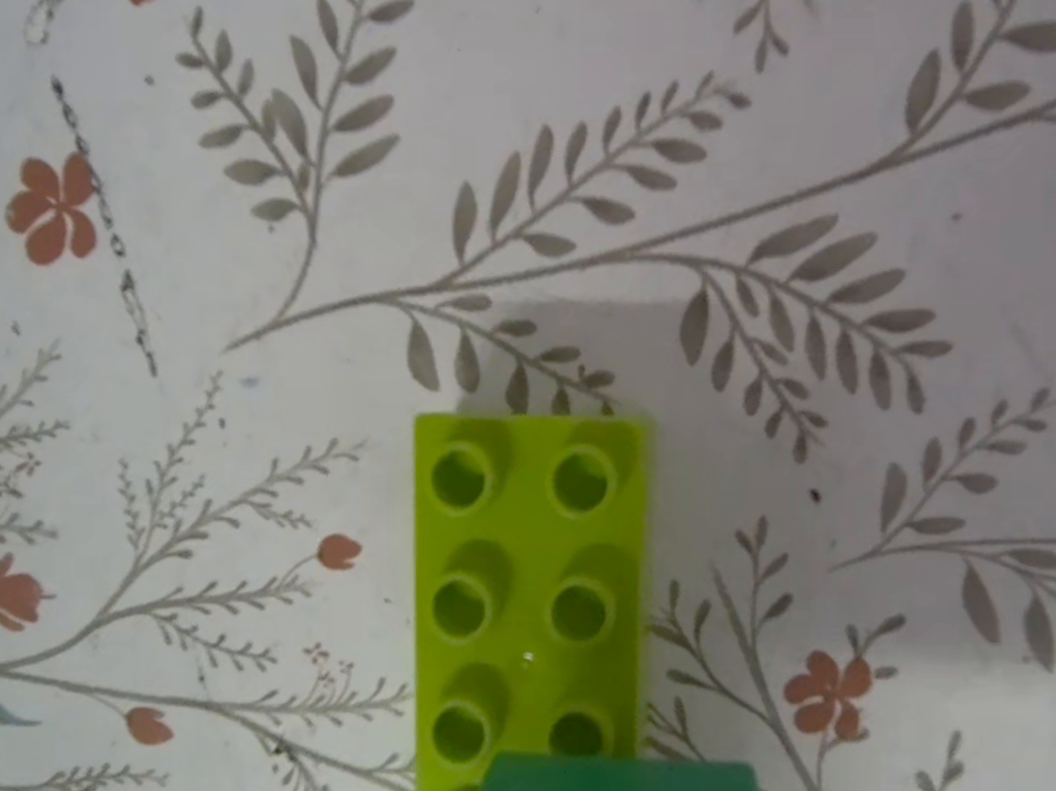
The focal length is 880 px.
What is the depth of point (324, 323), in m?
0.14
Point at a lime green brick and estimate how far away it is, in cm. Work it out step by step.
Position in the image: (529, 491)
Endpoints: (416, 654), (639, 654)
Span in the image = 639 − 416 = 223 px
True span ≈ 3.1 cm
Depth = focal length × true span / span in the image = 880 × 3.1 / 223 = 12.2 cm
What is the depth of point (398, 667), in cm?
14.5
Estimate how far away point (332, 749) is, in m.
0.15
